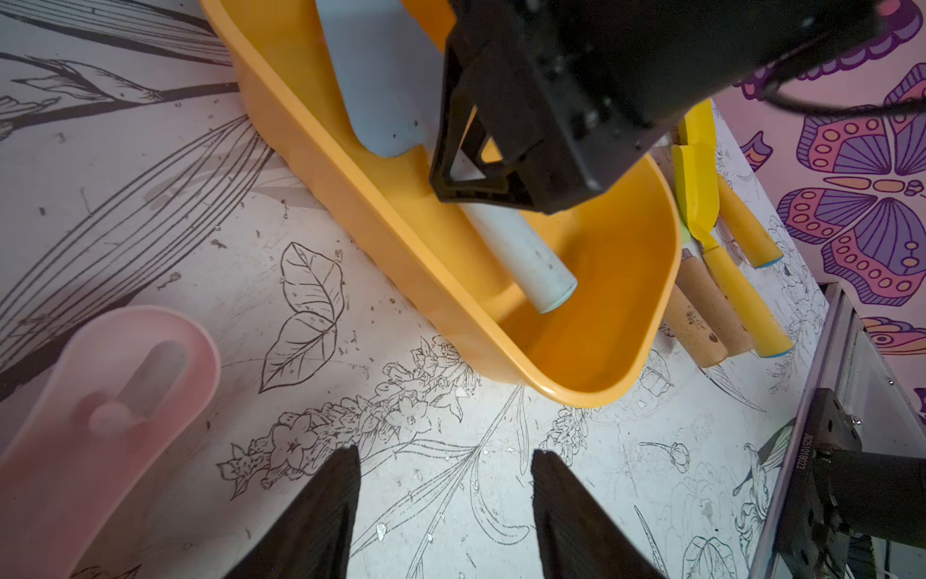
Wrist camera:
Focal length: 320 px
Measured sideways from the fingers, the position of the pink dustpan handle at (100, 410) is 0.10 m left.
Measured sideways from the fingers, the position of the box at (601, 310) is 0.09 m right.
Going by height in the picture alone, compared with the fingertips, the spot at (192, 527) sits lower.
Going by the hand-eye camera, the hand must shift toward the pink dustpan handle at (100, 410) up.
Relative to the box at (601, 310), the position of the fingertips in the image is lower.
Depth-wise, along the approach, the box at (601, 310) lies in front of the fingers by 0.10 m.
